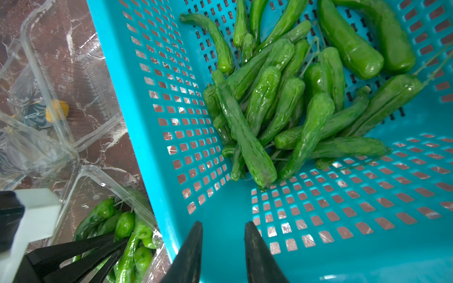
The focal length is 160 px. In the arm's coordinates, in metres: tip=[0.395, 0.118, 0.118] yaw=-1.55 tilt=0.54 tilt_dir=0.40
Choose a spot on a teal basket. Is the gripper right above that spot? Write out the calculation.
Teal basket: pixel (361, 224)
Going straight down, the gripper lands at: (238, 194)
Error right in the picture: about 0.083 m
Error up in the picture: about 0.001 m
Picture right, in the arm's axes = (cos(yaw), sin(yaw)) = (cos(-1.55), sin(-1.55)) = (0.021, -1.000)
Picture up, in the arm's axes = (-sin(yaw), cos(yaw)) = (1.000, 0.021)
Move = error right * picture right + error up * picture up = 0.083 * (0.021, -1.000) + 0.001 * (1.000, 0.021) = (0.003, -0.083) m
Goal = tip + move = (0.395, 0.118) + (0.003, -0.083) = (0.398, 0.035) m
Length of the move = sqrt(0.003^2 + (-0.083)^2) = 0.083 m
Lined up (within 0.02 m)? 0.083 >= 0.02, so no
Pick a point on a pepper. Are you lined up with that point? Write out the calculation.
Pepper: pixel (194, 19)
Going straight down, the gripper lands at: (238, 194)
Error right in the picture: about -0.056 m
Error up in the picture: about 0.188 m
Picture right, in the arm's axes = (cos(yaw), sin(yaw)) = (cos(-1.55), sin(-1.55)) = (0.021, -1.000)
Picture up, in the arm's axes = (-sin(yaw), cos(yaw)) = (1.000, 0.021)
Move = error right * picture right + error up * picture up = -0.056 * (0.021, -1.000) + 0.188 * (1.000, 0.021) = (0.187, 0.060) m
Goal = tip + move = (0.395, 0.118) + (0.187, 0.060) = (0.582, 0.178) m
Length of the move = sqrt(0.187^2 + 0.060^2) = 0.196 m
Lined up (within 0.02 m)? 0.196 >= 0.02, so no
